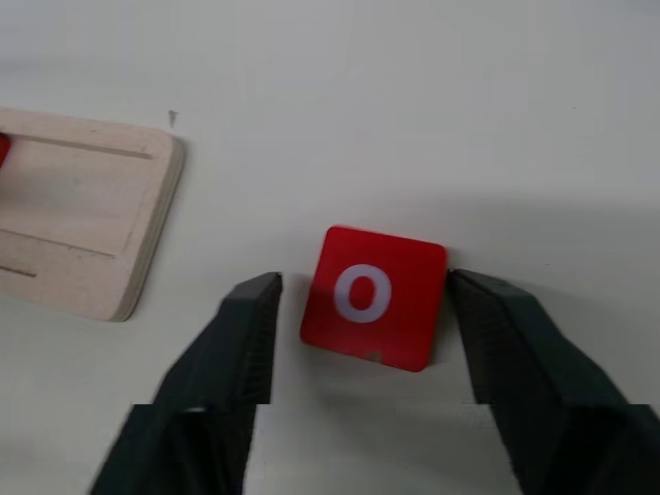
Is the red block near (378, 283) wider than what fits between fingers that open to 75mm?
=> No
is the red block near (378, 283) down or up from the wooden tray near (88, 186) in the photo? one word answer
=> down
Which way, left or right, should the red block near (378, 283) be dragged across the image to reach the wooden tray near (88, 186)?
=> left
